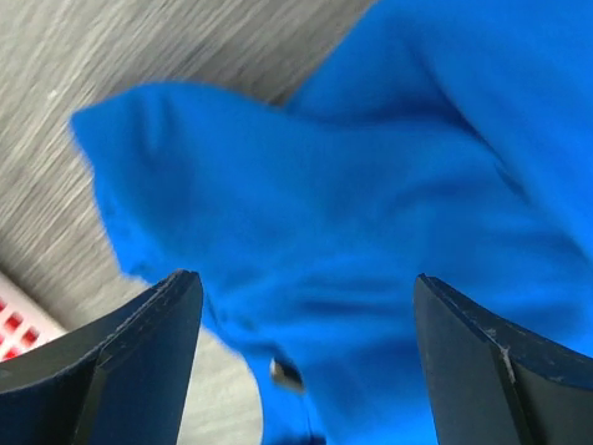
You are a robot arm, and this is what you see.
distance from the surface at <579, 120> to the surface at <399, 96> is roughly 2 in
In camera coordinates, the surface at <399, 96> has a depth of 5 in.
From the viewpoint of this photo, the surface at <90, 18> is 6 in away.
The image puts the surface at <168, 246> at a depth of 6 in.
In camera coordinates, the surface at <579, 120> has a depth of 4 in.
The depth of the surface at <512, 383> is 3 in.
The z-distance from the camera to the surface at <189, 185> is 6 in.
From where the picture was taken, the surface at <55, 167> is about 8 in away.
